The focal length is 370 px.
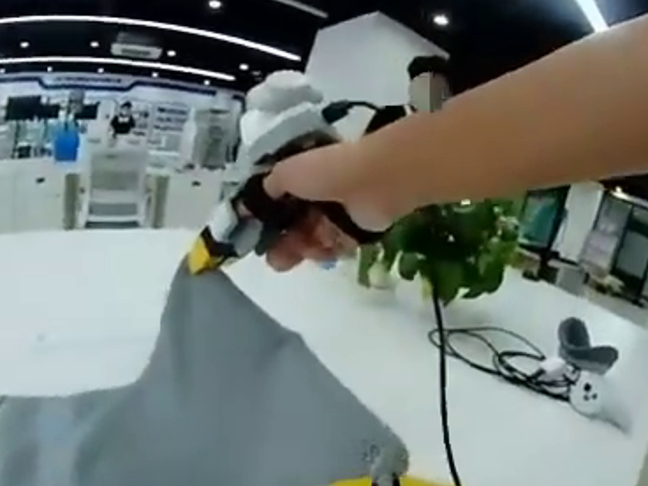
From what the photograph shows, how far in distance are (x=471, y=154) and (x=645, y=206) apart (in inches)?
263.49

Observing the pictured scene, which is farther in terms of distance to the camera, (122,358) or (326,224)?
(122,358)

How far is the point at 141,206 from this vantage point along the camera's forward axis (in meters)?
2.439

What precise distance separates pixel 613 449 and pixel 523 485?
0.736ft

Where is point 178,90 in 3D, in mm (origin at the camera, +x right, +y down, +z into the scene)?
(-2533, -2620, 5653)

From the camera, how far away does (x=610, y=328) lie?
3.565 feet

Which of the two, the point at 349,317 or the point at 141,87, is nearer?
the point at 349,317

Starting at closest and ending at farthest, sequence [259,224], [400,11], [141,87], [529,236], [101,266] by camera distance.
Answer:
[259,224] → [101,266] → [529,236] → [400,11] → [141,87]

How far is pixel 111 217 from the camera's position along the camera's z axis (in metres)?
2.318

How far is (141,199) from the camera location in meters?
2.434

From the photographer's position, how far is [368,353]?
572 millimetres

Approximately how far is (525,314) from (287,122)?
3.272 feet

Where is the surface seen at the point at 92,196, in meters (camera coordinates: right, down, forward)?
(-1.616, -0.390, 2.224)

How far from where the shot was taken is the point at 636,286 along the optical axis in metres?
4.580

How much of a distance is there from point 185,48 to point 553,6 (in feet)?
17.612

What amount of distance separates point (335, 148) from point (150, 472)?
30.1 centimetres

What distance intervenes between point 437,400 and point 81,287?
0.637m

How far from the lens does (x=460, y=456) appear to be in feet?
1.158

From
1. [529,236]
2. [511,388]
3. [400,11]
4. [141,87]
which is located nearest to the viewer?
[511,388]

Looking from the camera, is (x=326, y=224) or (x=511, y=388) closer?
(x=326, y=224)

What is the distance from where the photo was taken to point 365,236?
29.8 centimetres

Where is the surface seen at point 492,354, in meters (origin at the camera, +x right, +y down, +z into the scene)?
(0.326, 0.214, 0.654)

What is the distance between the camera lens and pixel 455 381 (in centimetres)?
53.0
